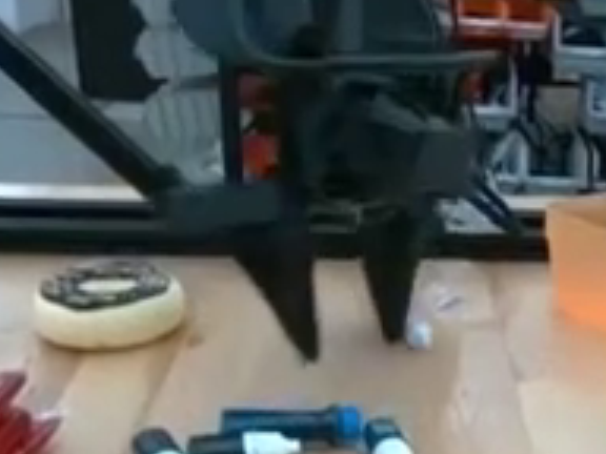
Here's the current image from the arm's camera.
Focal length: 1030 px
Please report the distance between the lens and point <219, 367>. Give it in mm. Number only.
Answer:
590
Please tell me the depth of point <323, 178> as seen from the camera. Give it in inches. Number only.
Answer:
20.6
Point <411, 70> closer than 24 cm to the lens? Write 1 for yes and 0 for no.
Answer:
0
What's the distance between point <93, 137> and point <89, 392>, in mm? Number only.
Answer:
246
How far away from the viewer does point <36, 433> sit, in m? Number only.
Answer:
0.489
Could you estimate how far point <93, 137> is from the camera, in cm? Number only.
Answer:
76.1
